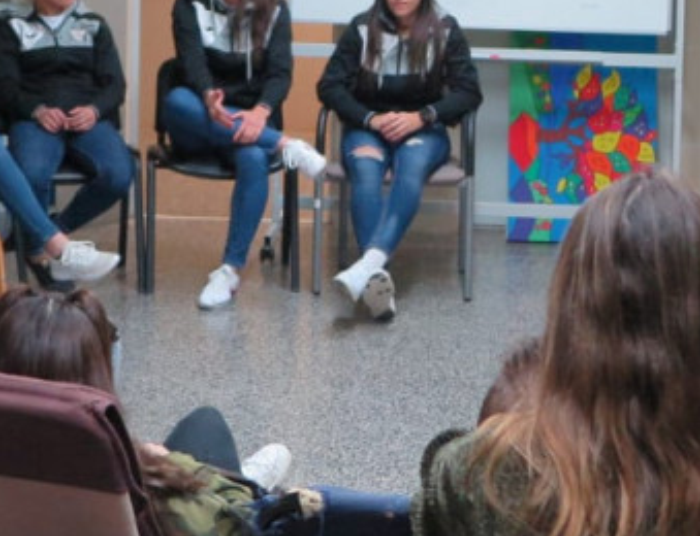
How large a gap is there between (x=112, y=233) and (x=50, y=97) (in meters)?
1.05

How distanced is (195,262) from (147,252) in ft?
1.62

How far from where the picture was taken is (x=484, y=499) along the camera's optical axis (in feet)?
6.16

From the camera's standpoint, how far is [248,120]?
620 centimetres

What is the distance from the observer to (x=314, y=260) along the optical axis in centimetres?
623

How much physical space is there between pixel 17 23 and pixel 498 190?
7.11 ft

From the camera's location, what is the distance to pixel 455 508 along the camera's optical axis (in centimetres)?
192

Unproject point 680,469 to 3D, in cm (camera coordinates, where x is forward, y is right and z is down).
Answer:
(186, 33, 20)

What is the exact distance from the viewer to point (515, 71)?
7.33 meters

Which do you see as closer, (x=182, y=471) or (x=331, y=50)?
(x=182, y=471)

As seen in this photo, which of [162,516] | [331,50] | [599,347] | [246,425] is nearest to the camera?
[599,347]

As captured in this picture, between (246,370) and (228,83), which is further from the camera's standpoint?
(228,83)

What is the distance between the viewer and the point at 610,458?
1873 mm

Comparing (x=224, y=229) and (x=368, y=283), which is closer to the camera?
(x=368, y=283)

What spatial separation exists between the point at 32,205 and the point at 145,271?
0.59 metres

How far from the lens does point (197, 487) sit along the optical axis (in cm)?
255

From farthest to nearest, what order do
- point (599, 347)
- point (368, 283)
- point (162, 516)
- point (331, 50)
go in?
point (331, 50), point (368, 283), point (162, 516), point (599, 347)

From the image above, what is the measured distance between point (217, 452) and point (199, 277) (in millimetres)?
3329

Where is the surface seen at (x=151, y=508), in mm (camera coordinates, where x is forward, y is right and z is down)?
(2337, -248, 301)

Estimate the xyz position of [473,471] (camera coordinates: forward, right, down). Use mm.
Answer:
(1891, 126, 207)

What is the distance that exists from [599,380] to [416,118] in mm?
4412

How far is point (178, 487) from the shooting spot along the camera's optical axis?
251 cm

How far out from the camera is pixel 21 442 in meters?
2.22
